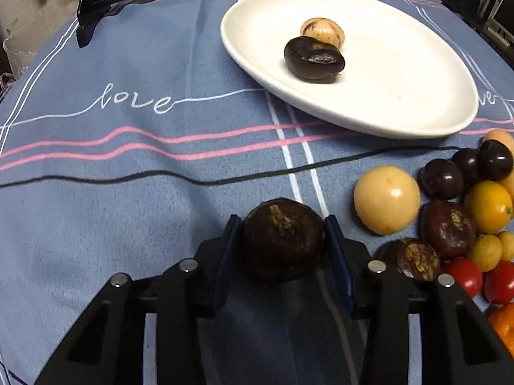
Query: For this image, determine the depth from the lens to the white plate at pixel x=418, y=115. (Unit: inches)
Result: Approximately 6.9 inches.
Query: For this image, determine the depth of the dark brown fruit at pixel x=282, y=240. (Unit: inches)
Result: Approximately 3.9 inches.
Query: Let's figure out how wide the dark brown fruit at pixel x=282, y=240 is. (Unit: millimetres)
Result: Approximately 39 millimetres.
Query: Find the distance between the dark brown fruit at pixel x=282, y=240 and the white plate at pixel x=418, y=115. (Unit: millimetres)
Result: Approximately 156 millimetres.
